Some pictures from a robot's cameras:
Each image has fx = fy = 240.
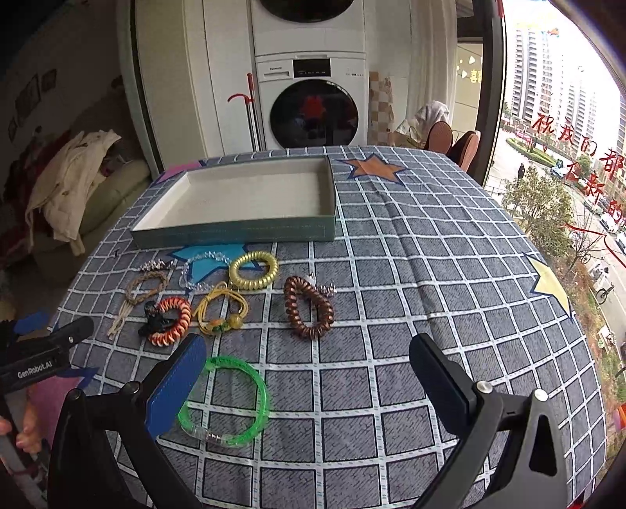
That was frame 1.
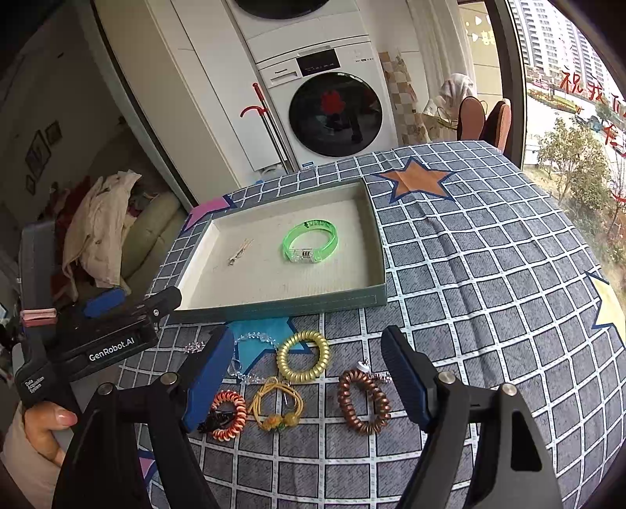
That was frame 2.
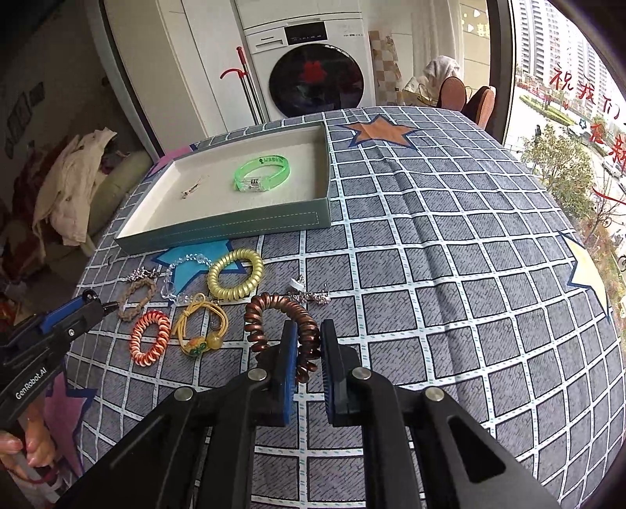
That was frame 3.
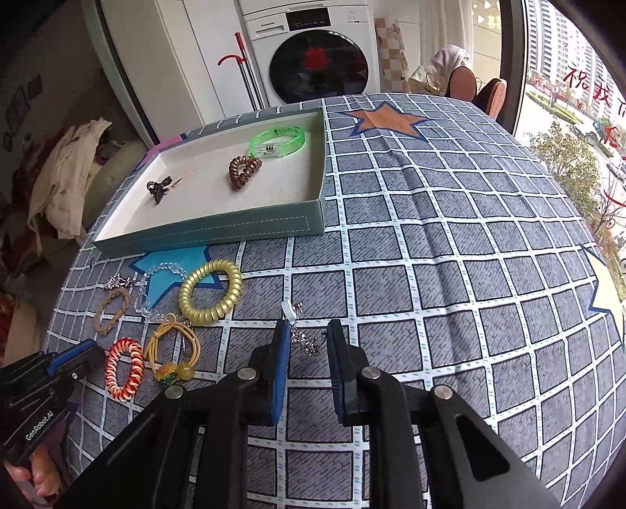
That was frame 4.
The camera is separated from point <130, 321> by 7.1 inches.
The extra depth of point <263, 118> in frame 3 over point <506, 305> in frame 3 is 33.4 inches.
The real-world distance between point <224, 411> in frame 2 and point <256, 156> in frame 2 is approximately 53.6 inches.
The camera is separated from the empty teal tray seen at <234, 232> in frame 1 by 10.9 inches.
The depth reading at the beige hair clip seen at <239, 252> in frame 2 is 14.7 inches.
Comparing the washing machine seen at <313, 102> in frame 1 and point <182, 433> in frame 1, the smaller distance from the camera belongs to point <182, 433> in frame 1.
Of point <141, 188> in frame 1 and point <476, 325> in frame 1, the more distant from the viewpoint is point <141, 188> in frame 1.
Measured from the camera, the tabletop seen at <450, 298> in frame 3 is 6.4 inches away.
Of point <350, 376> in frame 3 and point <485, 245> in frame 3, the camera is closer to point <350, 376> in frame 3.
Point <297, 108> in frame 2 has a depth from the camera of 41.3 inches.
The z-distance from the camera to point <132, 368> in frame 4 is 5.6 inches.
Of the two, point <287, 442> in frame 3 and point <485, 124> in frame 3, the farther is point <485, 124> in frame 3.
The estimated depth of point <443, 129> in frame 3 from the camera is 13.3 inches.
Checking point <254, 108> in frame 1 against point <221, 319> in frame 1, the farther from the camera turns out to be point <254, 108> in frame 1.
